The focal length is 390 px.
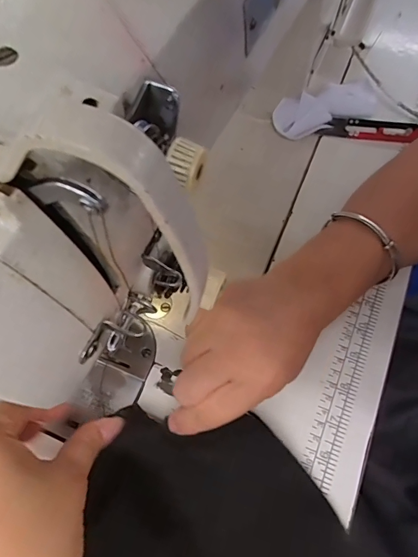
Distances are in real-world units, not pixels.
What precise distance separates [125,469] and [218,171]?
0.855ft

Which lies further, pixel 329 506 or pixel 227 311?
pixel 329 506

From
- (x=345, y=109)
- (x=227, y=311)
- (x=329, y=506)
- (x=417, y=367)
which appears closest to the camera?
(x=227, y=311)

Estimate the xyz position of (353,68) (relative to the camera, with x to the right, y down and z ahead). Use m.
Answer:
(0.157, -0.229, 0.429)

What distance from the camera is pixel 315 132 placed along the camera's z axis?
15.18 inches

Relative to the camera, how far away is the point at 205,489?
0.267 metres

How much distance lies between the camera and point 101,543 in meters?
0.233

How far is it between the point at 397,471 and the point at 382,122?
14.00 inches

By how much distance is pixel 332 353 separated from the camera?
1.001 feet

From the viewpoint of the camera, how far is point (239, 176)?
0.370 m

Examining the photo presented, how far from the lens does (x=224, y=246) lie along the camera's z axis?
0.340m

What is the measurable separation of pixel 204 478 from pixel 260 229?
0.208 m

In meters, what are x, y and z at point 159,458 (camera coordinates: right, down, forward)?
(-0.034, 0.123, 0.268)

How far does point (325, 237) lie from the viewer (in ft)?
0.953

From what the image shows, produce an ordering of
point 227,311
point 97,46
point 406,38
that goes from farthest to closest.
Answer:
1. point 406,38
2. point 227,311
3. point 97,46

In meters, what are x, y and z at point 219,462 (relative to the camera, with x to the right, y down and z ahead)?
(0.007, 0.129, 0.275)

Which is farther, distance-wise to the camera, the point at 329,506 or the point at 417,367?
the point at 417,367

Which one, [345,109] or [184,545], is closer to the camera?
[184,545]

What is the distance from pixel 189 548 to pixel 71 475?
94 mm

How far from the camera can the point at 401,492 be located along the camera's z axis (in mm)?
397

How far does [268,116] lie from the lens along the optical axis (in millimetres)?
388

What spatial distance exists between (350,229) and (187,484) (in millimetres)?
211
